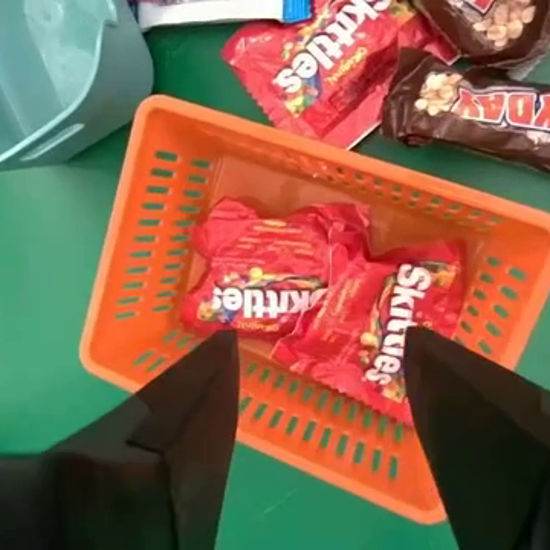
The distance from the fingertips to the orange tray seen at (x=152, y=291) is 13.2 cm.
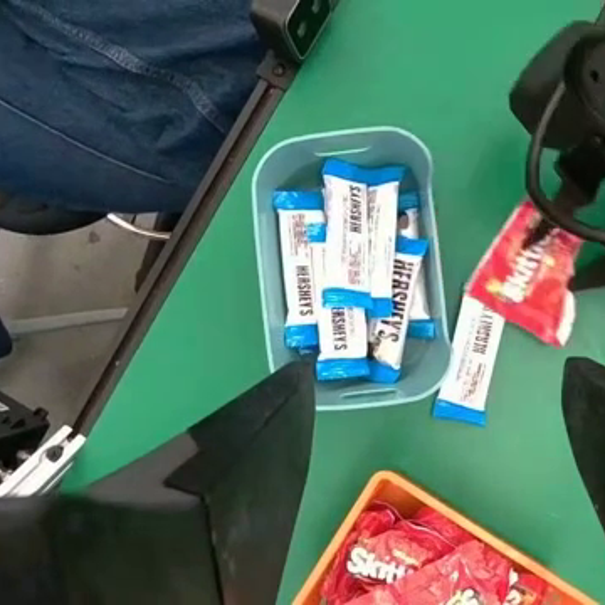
The distance from the fingertips to the teal tray seen at (x=345, y=138) is 23.6 cm.
